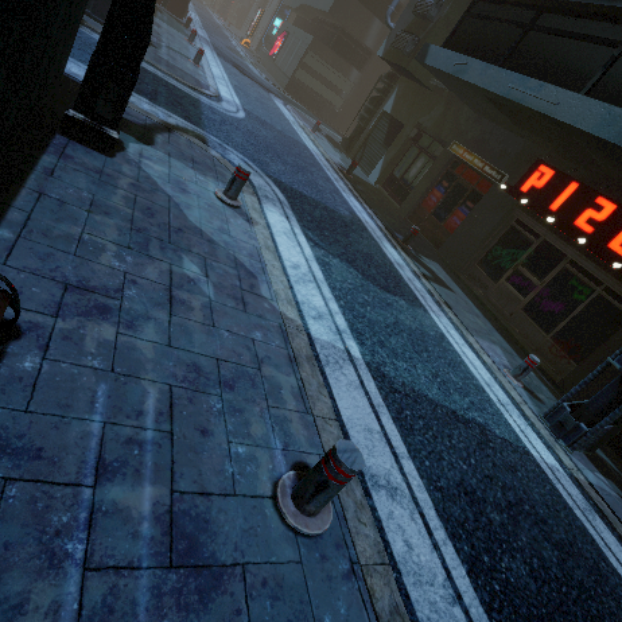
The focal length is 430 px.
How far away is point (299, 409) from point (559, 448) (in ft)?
16.6

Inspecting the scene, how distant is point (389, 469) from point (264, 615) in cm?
185

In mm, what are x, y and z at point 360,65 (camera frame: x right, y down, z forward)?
(3258, -16184, 27642)

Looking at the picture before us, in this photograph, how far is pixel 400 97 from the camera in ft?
57.7

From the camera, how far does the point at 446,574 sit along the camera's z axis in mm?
3373

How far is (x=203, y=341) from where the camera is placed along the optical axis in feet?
12.6

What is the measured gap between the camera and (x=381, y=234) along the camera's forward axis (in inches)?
447

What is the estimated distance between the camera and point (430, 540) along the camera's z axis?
355 cm

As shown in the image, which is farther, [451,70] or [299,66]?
[299,66]

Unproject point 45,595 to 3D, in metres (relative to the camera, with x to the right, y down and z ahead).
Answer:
(-1.15, 1.23, 1.95)

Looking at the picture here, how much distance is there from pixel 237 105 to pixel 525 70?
852 cm

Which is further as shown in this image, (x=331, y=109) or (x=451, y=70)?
(x=331, y=109)

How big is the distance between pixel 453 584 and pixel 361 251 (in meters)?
6.55

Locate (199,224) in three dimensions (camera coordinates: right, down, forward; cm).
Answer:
(-143, -113, 557)

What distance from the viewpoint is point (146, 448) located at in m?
2.74

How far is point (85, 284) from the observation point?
139 inches

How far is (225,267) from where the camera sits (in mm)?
5086

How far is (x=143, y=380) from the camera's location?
3135 millimetres

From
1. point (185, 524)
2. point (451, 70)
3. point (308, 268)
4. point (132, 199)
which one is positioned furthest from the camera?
point (451, 70)

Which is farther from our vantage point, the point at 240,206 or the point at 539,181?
the point at 539,181

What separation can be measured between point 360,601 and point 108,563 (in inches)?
61.2

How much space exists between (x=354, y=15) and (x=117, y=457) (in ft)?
97.5

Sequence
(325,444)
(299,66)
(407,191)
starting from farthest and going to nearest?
(299,66)
(407,191)
(325,444)
